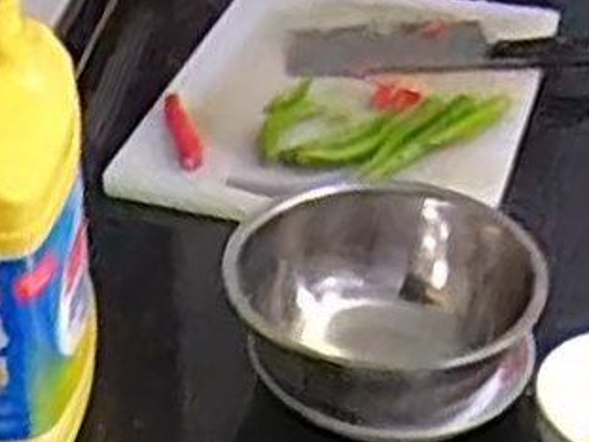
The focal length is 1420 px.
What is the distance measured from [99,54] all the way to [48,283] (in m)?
0.72

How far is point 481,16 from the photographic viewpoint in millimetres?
1310

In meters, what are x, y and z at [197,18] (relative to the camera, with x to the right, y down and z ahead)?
(-0.100, -0.210, 1.464)

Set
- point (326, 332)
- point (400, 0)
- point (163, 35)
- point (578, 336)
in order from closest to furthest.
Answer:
point (578, 336), point (326, 332), point (400, 0), point (163, 35)

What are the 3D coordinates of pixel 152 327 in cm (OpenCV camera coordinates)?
(-13.0, 9.7, 129.3)

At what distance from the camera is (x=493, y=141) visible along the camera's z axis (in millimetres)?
1177

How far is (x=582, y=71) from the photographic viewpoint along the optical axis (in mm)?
1260

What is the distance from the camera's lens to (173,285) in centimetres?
120.9

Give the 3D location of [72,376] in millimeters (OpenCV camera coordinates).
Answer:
(-130, 92, 827)

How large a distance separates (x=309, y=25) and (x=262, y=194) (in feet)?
0.89

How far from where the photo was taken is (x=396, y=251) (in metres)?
0.97

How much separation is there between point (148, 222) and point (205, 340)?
0.18 meters

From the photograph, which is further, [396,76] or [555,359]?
[396,76]

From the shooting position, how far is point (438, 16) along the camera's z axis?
1.30 meters

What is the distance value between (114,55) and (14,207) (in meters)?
0.78

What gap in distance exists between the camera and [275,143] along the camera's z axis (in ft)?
3.75

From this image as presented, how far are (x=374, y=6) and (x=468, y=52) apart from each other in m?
0.12

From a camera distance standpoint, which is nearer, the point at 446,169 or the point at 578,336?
the point at 578,336

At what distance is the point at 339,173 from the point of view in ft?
3.66

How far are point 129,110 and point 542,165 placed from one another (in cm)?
48.6

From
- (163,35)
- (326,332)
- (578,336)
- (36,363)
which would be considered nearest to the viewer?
(36,363)

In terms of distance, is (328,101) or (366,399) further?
(328,101)

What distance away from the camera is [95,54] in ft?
4.78
